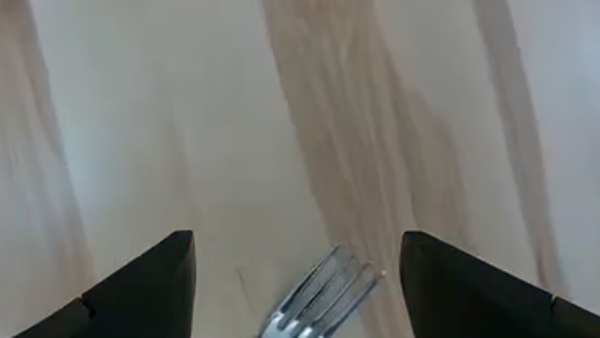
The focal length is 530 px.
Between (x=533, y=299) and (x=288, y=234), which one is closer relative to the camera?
(x=533, y=299)

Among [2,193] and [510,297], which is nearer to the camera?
[510,297]

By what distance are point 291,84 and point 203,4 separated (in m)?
0.047

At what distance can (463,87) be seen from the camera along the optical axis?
0.756 feet

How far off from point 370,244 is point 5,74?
156 millimetres

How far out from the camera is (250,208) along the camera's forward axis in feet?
0.681

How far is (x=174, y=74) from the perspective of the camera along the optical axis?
20.2 centimetres

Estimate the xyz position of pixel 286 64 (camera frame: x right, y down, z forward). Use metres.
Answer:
(-0.006, -0.042, 0.212)

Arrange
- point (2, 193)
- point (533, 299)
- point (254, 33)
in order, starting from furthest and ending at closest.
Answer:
1. point (254, 33)
2. point (2, 193)
3. point (533, 299)

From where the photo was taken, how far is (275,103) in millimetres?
211

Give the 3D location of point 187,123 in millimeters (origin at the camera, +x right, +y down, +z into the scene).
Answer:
(-44, -18, 203)

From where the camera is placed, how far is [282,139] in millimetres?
211

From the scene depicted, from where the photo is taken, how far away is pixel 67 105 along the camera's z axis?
19.2cm

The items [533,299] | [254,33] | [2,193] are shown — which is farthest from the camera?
[254,33]

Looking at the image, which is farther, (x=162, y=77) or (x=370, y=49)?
(x=370, y=49)

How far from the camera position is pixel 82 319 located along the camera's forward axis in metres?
0.066

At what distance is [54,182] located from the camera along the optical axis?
19.0cm

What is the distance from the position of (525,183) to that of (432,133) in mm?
47

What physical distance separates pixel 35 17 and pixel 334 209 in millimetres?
137

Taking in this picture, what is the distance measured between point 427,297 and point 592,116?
0.189 m

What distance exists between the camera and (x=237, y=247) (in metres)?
0.206

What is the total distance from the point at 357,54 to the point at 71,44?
113mm

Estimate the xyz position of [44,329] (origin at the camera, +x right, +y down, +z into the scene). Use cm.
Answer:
(-3.2, 2.0, 6.3)
